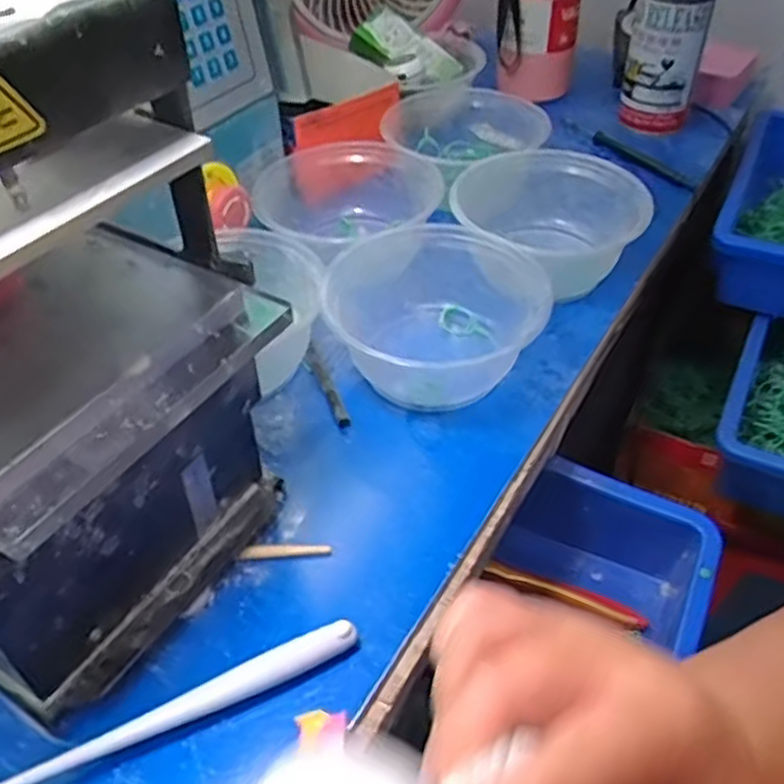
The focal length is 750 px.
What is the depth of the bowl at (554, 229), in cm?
54.0
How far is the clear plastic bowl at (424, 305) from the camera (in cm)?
47.1
